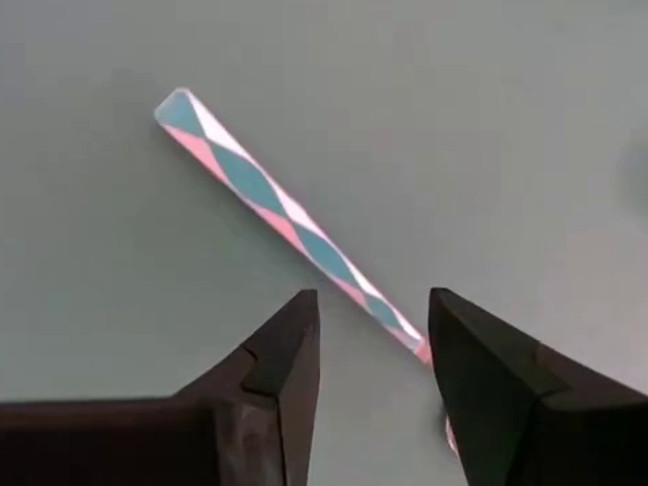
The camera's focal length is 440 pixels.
* **the spot at (558, 146) distance to camera:** 148mm
* **the pink-and-teal handle @ (267, 208) z distance from camera:** 119mm
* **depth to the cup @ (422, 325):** No cup visible
